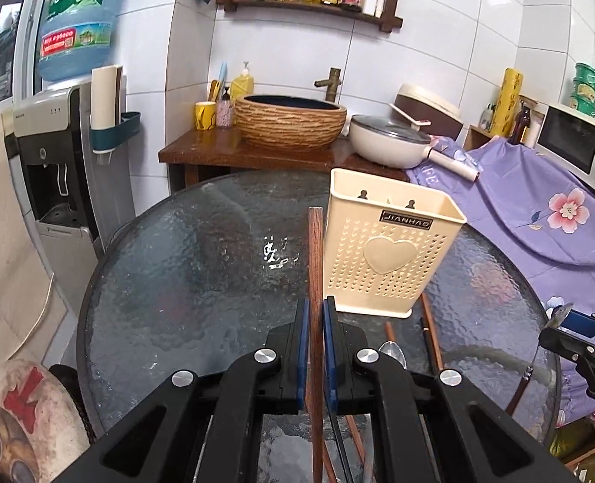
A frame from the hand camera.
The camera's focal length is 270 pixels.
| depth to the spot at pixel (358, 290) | 0.305 meters |
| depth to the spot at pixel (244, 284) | 0.346 meters |
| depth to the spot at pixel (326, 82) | 0.901 meters |
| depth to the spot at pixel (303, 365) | 0.076 meters |
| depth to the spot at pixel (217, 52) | 0.910 meters |
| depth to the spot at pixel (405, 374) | 0.067 meters |
